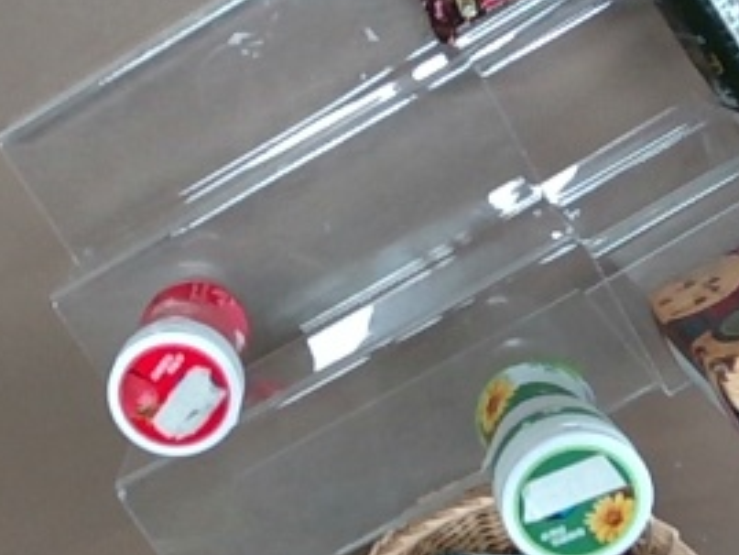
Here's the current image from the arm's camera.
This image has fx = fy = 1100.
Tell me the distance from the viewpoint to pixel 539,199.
About 581 mm.
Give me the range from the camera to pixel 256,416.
About 516 mm.
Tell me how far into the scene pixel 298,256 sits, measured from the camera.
About 582 mm.
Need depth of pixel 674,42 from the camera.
About 562 mm.
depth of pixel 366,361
About 505 mm.
